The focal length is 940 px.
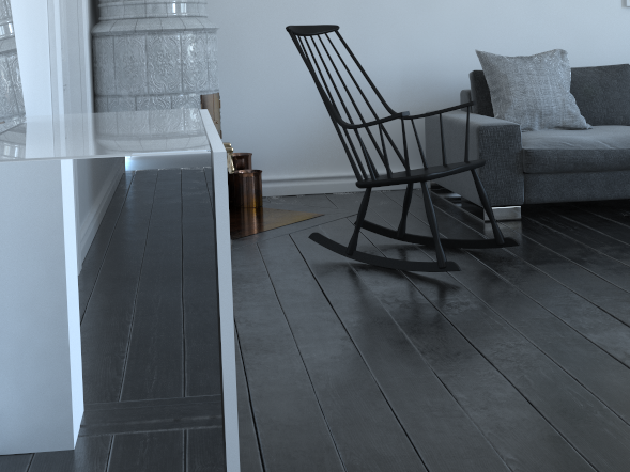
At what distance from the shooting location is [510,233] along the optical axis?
4496 millimetres

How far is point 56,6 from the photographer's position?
11.1ft

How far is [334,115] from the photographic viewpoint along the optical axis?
3.94 m

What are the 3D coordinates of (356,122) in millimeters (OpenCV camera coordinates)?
(256, -690, 5746)

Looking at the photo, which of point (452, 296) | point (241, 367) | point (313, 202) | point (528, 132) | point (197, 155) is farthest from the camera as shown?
point (313, 202)

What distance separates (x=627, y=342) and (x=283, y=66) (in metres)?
3.18

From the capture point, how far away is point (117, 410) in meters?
1.77

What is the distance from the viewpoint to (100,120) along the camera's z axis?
18.9ft

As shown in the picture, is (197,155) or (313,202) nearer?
(197,155)

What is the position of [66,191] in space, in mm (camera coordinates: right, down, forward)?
(-444, -77, 1675)

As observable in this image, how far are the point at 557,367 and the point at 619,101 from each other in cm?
318

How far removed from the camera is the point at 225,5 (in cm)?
550

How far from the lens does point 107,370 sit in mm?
1748

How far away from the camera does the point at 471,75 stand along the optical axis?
545cm

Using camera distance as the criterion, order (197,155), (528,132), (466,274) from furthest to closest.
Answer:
(528,132) > (466,274) > (197,155)

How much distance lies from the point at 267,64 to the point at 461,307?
106 inches

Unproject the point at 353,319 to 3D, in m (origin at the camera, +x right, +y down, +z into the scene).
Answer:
(0.12, 0.27, 3.23)

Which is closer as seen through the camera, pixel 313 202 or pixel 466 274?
pixel 466 274

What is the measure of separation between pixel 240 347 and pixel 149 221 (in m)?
1.36

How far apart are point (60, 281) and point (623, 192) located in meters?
3.72

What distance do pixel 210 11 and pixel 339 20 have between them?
2.59 ft

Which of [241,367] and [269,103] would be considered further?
[269,103]

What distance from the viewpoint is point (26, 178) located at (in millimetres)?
1659
